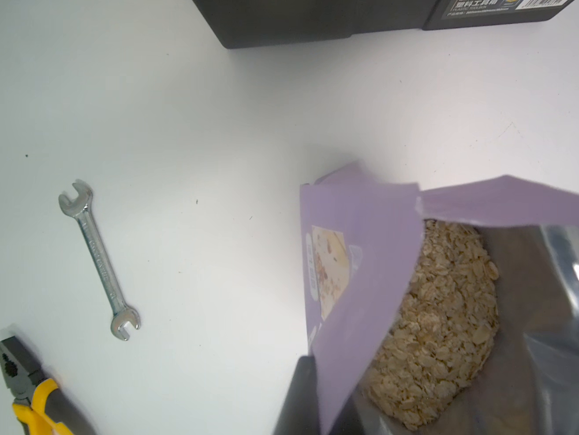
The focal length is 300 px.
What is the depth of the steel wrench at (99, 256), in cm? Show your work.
True size ≈ 12.5 cm
Edge pixels: (76, 199), (127, 324)
Size in the image = √((127 − 76)² + (324 − 199)²) = 135 px
Depth = focal length × true size / size in the image = 300 × 12.5 / 135 = 27.8 cm
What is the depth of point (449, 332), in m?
0.24
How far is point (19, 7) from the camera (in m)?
0.31
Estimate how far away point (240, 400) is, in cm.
28.1
